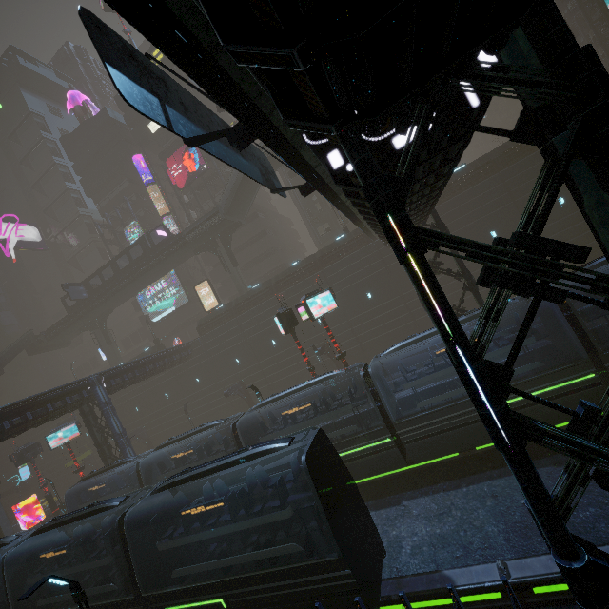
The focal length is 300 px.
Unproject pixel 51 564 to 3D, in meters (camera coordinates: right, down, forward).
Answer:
(-10.99, 11.32, 13.25)

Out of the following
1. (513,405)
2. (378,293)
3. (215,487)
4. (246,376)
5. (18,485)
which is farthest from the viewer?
(18,485)

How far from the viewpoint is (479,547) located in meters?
10.1

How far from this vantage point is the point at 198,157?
45.3 meters

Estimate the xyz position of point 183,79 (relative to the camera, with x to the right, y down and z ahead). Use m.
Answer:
(-2.55, -4.73, 6.40)

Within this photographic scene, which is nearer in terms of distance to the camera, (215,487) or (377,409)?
(215,487)

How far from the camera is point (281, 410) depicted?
34656 millimetres

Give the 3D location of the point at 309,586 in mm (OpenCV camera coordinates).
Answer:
(148, 7984, 8617)

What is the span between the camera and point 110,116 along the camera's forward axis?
5150 centimetres

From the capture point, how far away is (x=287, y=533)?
10.7 meters

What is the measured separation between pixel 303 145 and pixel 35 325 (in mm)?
90305

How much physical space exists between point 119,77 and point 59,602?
21.0 metres

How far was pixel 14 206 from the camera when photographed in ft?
221

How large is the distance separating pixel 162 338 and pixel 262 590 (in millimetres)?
52313

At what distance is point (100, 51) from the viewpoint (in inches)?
202

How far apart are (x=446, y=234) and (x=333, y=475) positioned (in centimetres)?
845

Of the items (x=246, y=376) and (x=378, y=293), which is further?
(x=246, y=376)

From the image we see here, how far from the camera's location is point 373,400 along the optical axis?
567 inches

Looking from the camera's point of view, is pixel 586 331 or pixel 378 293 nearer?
pixel 586 331

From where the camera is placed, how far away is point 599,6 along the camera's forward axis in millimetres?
40625

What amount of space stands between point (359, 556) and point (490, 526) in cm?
525

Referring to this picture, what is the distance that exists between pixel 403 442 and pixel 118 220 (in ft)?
195

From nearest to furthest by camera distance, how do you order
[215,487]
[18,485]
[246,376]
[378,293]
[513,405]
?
[215,487]
[513,405]
[378,293]
[246,376]
[18,485]
